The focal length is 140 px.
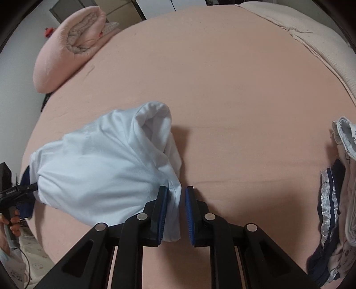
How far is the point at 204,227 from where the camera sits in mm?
67

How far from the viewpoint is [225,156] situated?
0.470 feet

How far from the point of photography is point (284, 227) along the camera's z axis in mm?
95

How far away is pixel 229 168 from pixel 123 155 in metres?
0.106

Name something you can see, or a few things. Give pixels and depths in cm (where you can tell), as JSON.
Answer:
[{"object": "pink bed", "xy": [245, 111]}, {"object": "rolled pink quilt", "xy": [69, 45]}, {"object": "crumpled light-blue garment", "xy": [100, 166], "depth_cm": 12.0}]

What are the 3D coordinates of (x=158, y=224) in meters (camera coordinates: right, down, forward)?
(-0.010, 0.038, 0.067)

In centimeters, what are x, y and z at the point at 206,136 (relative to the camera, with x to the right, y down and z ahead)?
(3.4, -2.1, 15.8)

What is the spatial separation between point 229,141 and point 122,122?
0.114 meters

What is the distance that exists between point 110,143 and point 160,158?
5.5cm

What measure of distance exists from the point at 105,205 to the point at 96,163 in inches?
1.74

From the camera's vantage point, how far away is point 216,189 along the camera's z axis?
0.437ft

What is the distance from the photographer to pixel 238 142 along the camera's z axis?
142 millimetres

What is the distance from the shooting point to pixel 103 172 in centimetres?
11.7

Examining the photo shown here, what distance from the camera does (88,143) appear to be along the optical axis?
134 mm

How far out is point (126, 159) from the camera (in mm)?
113

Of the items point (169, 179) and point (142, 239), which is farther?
point (169, 179)

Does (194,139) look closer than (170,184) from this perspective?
No
